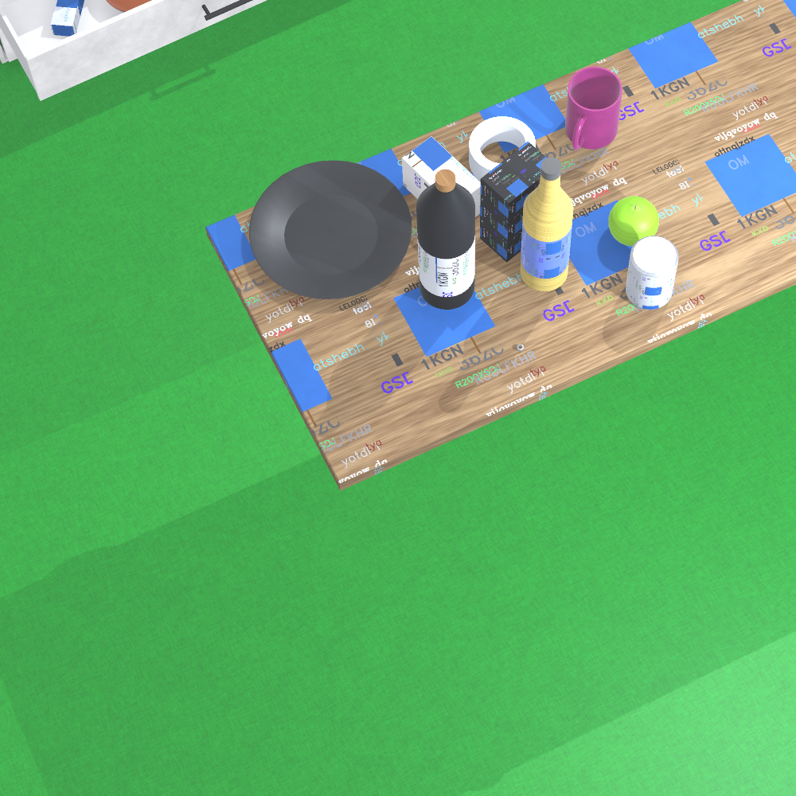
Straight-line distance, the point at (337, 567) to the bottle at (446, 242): 0.9 m.
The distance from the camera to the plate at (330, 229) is 3.2 m.
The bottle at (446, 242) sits 3.0 m from the camera.
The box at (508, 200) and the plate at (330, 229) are 0.3 m apart.
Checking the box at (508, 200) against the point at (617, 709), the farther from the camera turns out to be the point at (617, 709).
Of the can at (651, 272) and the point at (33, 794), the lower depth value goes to the can at (651, 272).
